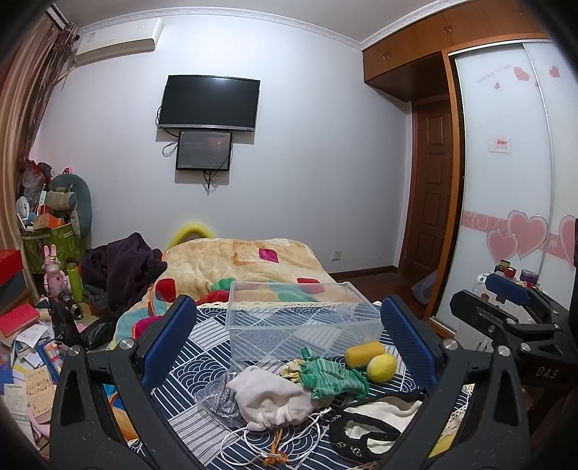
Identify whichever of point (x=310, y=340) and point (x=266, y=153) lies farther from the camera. point (x=266, y=153)
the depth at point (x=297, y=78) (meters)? roughly 1.56 m
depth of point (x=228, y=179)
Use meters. roughly 1.58 m
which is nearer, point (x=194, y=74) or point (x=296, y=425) point (x=296, y=425)
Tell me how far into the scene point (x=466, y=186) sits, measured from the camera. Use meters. roughly 1.04 m
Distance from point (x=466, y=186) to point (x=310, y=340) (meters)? roughly 1.38 m
